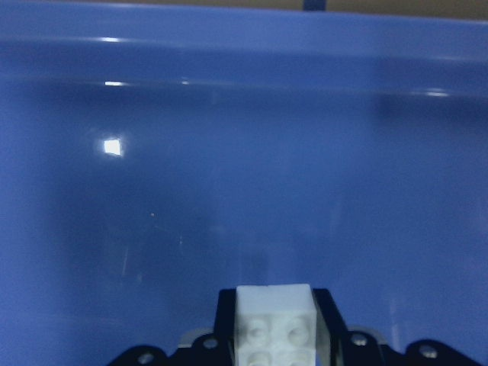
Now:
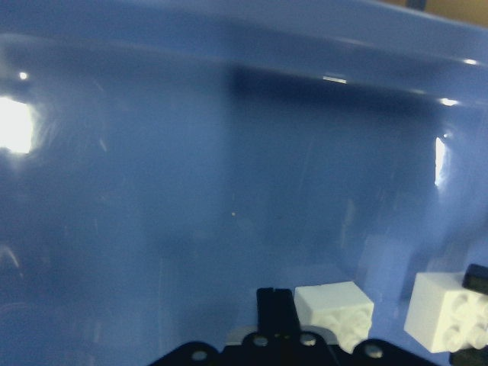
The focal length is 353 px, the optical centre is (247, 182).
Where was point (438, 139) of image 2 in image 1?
hidden
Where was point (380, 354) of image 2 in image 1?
on the gripper
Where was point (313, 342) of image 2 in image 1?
on the gripper
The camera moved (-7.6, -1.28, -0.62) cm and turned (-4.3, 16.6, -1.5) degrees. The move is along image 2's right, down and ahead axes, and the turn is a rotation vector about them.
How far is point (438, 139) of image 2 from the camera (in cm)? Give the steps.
Same point in image 1: hidden, so can't triangulate
Estimated depth ≈ 16.9 cm
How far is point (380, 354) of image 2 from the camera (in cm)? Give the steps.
Same point in image 1: it moves with the camera, so can't triangulate
Estimated depth ≈ 10.2 cm
